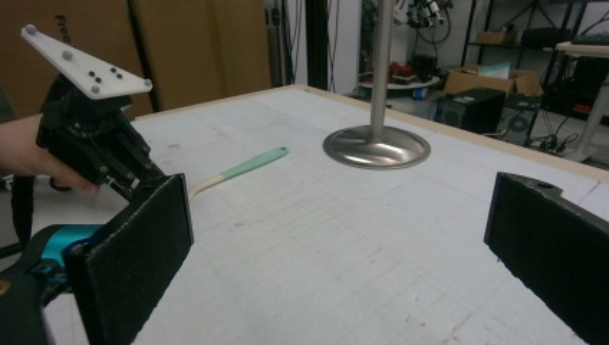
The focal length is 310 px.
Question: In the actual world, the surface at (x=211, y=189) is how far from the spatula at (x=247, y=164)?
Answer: 6.5cm.

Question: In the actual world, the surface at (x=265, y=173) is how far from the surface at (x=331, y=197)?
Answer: 9.8cm.

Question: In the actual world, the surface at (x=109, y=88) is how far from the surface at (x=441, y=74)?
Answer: 328.4cm.

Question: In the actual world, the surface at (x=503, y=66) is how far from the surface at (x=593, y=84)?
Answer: 61.4cm.

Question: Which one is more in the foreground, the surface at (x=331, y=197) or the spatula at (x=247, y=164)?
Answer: The surface at (x=331, y=197).

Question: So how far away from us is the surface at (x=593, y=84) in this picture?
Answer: 226.2cm.

